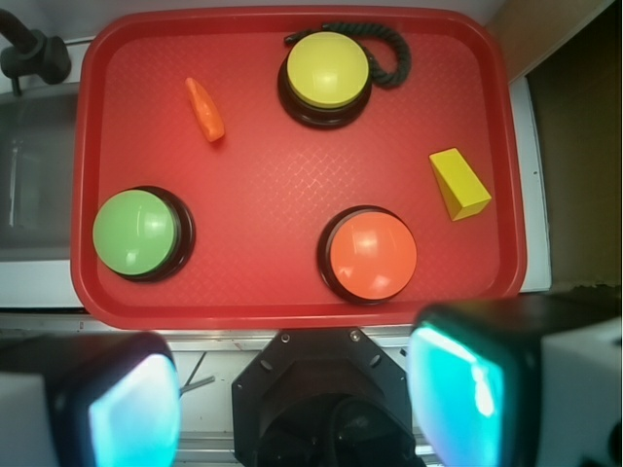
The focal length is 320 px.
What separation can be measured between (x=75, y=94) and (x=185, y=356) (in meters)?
0.292

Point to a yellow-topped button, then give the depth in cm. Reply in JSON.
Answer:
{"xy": [327, 73], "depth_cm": 28.7}

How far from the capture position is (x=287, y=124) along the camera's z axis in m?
0.315

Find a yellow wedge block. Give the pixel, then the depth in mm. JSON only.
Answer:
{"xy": [458, 184], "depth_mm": 297}

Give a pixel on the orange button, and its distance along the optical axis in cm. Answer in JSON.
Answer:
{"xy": [372, 254], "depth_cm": 26.1}

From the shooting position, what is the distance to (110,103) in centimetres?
31.4

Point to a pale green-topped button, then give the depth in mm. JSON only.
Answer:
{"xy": [139, 234], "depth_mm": 261}

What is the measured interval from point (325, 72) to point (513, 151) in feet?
0.648

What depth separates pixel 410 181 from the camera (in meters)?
0.312

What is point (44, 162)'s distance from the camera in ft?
1.028

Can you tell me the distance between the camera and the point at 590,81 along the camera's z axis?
25.3 centimetres

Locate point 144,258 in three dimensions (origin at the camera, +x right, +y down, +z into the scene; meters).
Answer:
(-0.125, 0.017, 0.262)

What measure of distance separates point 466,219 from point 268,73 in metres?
0.246

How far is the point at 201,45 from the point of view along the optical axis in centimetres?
32.1

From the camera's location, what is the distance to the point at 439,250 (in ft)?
1.008

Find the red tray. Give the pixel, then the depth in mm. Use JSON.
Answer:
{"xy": [263, 293], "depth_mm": 301}

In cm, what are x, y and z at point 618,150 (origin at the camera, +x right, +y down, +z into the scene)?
(26.8, -7.3, 23.5)

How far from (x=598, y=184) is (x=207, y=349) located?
1.269 ft

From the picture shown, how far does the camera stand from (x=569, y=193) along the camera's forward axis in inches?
11.57
